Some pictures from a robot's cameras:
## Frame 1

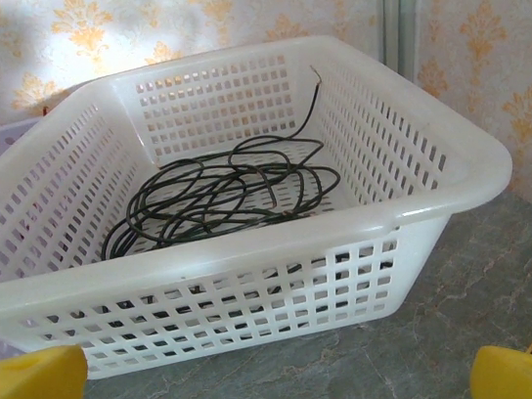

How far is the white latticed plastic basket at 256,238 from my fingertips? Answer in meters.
0.050 metres
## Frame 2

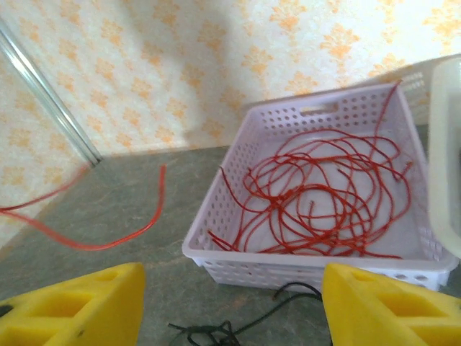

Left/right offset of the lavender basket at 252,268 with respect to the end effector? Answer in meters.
right by 0.020 metres
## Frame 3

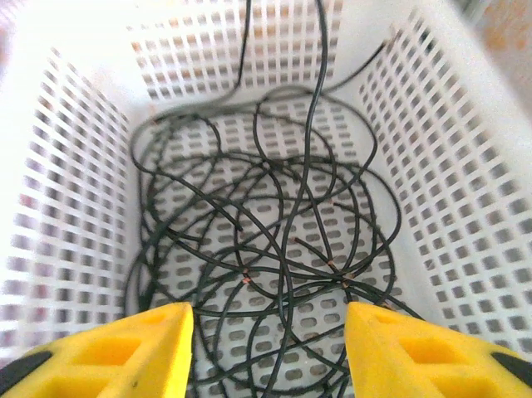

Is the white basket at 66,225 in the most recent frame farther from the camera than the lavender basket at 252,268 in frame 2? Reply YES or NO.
NO
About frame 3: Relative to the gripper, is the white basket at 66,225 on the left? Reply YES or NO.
YES
